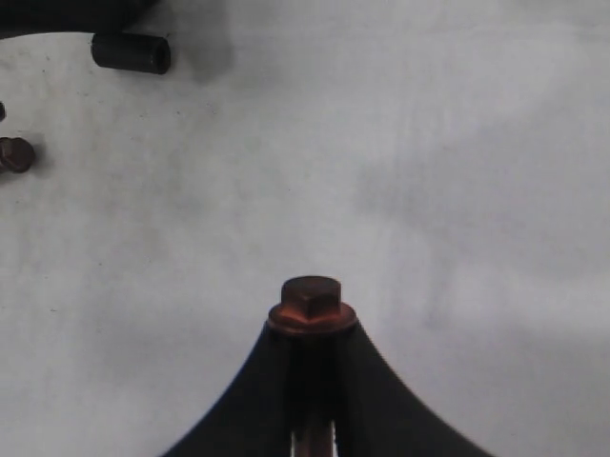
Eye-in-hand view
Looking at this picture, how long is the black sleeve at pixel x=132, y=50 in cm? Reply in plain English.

It's about 3.8 cm long.

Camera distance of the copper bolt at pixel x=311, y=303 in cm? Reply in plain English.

I'd estimate 9.7 cm.

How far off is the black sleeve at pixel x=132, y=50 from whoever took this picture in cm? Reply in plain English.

Maybe 22.3 cm.

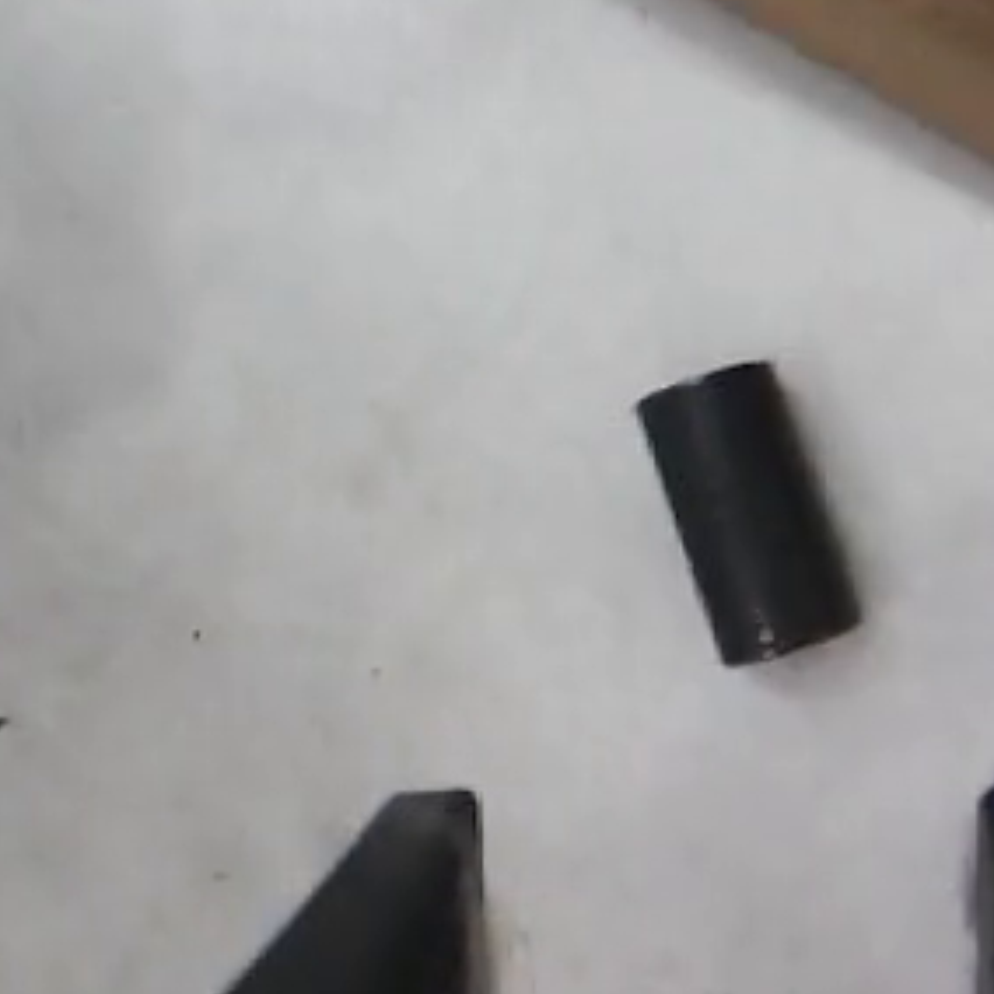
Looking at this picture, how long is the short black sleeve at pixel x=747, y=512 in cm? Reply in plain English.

It's about 3.3 cm long.

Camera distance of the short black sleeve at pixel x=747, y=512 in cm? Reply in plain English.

I'd estimate 19.9 cm.

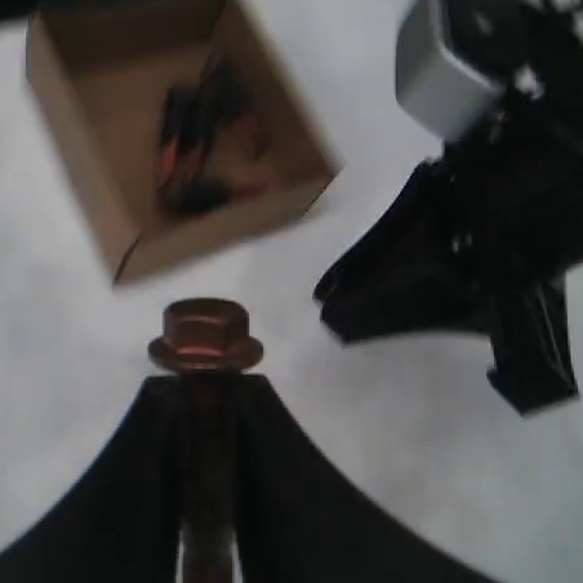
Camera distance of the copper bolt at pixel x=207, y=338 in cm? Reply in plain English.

I'd estimate 10.5 cm.

